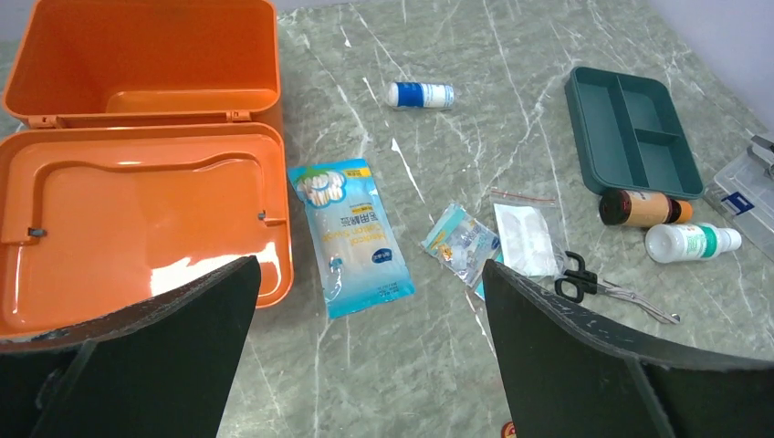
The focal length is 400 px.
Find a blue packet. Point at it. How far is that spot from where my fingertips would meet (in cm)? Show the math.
Where the fingertips would meet: at (369, 267), depth ≈ 14.9 cm
Blue packet: at (361, 264), depth ≈ 41.0 cm
Forward = object depth - fingertip depth = 41.0 - 14.9 = 26.1 cm
Right of the fingertips ≈ -1.9 cm
Down from the fingertips ≈ 2.7 cm
Distance = sqrt(forward^2 + right^2 + down^2) = sqrt(26.1^2 + (-1.9)^2 + 2.7^2) = 26.3 cm
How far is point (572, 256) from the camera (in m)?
0.461
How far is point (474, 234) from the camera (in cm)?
44.4
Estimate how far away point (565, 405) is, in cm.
8.1
